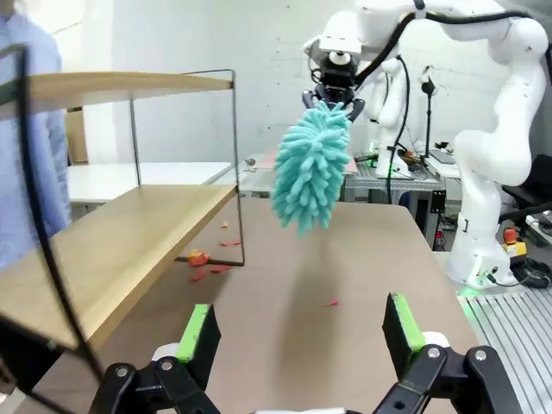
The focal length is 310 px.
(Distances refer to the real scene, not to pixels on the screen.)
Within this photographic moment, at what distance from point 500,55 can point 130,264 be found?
88.3 cm

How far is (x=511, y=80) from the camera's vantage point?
55.1 centimetres

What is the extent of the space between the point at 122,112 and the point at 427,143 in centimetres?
216.1

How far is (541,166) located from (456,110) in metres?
1.460

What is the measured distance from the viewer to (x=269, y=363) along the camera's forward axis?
1.212 feet

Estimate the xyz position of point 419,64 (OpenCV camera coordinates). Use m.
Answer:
(1.577, -1.625, 2.934)

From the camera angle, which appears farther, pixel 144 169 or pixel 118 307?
pixel 144 169

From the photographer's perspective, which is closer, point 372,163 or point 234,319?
point 234,319

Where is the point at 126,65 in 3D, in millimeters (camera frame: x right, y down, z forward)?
(-992, -965, 1750)

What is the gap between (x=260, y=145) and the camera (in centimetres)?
351.8

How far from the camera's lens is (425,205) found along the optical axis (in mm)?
1811

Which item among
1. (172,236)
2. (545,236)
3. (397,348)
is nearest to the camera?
(397,348)

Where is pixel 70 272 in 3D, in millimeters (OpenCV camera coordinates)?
(-212, 63, 270)

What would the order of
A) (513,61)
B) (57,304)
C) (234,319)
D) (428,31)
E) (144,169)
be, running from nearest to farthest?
(57,304), (234,319), (513,61), (144,169), (428,31)

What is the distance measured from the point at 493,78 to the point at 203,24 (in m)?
3.366

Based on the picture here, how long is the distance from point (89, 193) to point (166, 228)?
101.2 centimetres

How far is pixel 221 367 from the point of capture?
361mm

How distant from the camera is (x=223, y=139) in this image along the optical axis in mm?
3511

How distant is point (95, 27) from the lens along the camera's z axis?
4.908 ft

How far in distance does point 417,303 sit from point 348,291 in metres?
0.123

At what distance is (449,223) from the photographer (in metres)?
2.801

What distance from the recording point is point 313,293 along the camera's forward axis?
51.0cm
